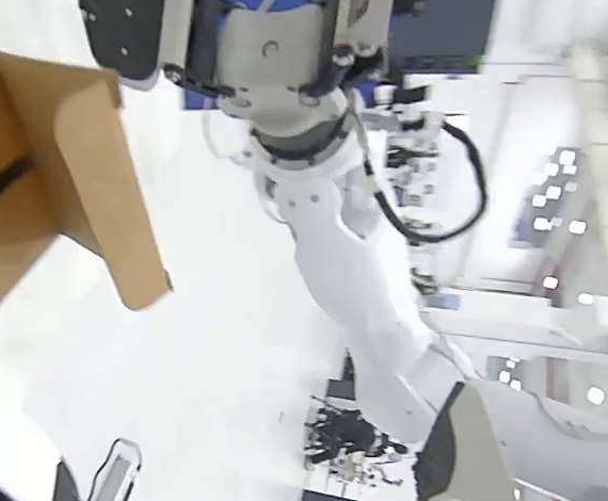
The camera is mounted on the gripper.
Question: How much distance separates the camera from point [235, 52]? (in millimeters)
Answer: About 293 millimeters

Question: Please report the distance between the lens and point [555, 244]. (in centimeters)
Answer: About 759.9 centimeters

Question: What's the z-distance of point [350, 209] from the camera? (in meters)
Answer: About 0.428 meters

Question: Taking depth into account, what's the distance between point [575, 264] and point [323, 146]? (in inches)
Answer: About 313.0 inches

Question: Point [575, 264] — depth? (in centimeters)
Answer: About 747.7 centimeters

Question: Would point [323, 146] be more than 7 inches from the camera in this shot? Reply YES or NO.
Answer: YES

